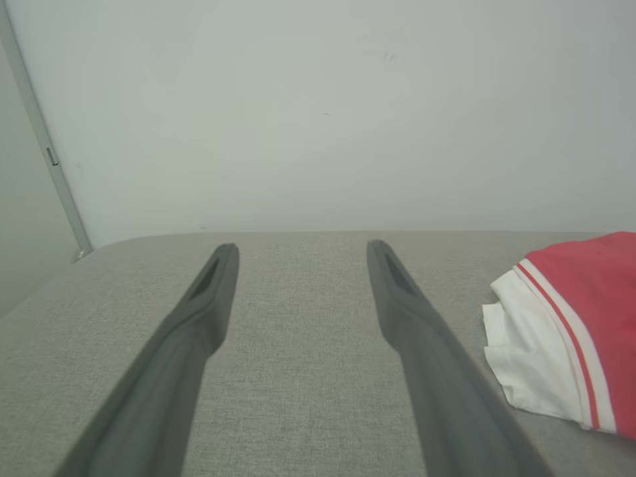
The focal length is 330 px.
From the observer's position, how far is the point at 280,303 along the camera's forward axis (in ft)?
1.120

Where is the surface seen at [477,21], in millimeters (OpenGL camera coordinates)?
(266, 361, -517)

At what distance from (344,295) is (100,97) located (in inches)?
23.65

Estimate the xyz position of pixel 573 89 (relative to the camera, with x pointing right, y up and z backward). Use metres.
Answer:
(0.454, 0.264, -0.551)

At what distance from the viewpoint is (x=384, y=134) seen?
60.3 cm

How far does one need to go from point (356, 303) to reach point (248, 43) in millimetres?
484

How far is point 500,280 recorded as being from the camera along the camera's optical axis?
32.2 cm

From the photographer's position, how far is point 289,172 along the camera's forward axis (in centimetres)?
64.6

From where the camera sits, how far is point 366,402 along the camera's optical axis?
240 millimetres

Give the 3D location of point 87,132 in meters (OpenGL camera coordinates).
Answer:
(-0.455, 0.211, -0.627)

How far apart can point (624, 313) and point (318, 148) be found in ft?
1.659

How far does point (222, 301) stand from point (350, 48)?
22.77 inches

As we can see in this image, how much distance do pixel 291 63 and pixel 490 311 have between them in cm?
50.2

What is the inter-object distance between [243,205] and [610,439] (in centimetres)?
62.7

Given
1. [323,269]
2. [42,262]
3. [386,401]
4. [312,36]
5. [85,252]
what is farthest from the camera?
[85,252]

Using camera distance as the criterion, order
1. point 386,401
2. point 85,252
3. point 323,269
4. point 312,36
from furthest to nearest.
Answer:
point 85,252 → point 312,36 → point 323,269 → point 386,401

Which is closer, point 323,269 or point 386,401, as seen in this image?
point 386,401

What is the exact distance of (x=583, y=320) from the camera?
0.797 feet

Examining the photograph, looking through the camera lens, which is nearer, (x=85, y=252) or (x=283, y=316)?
(x=283, y=316)

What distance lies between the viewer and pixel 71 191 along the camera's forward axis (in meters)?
0.688

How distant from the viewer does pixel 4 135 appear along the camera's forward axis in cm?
53.8

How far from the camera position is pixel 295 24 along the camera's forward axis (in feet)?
1.749

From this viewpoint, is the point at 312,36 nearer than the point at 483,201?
Yes
